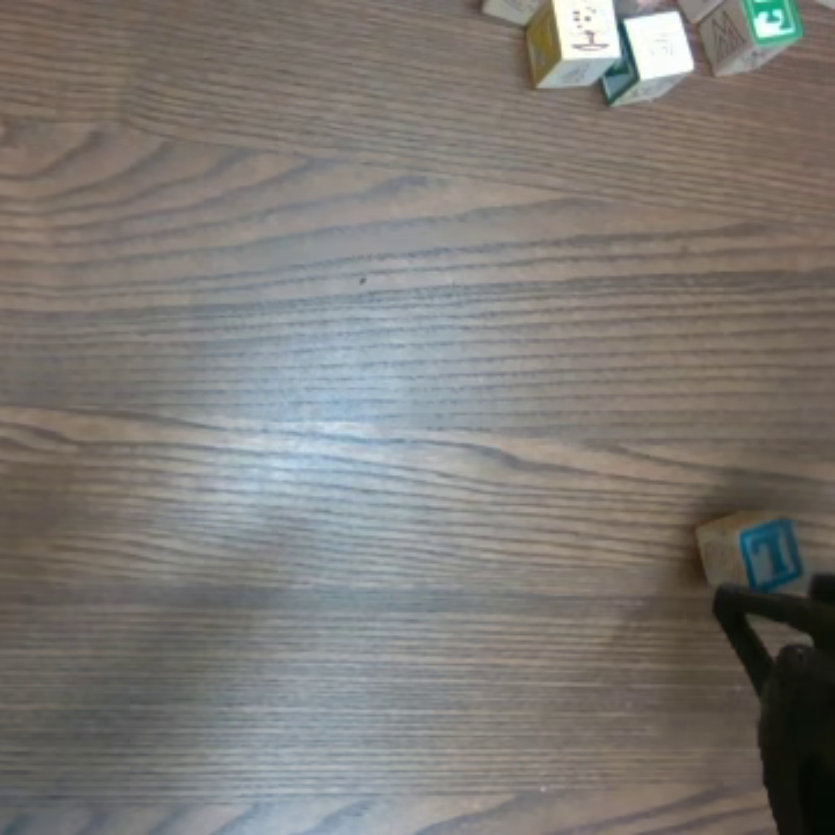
Which edge of the image, left or right, is the gripper closer to than the cube near (655, 66) is?
Answer: Left.
Nudging the cube near (655, 66) so it sits further from the image's vertical centre line means moving it which way, left or right?
Answer: Right.
Which side edge of the image is the whitish block near (576, 61) close to, right or left?
Answer: Right.
If you faced the camera, which of your ears, left or right, would be nearer to the whitish block near (576, 61)?
Answer: Left.
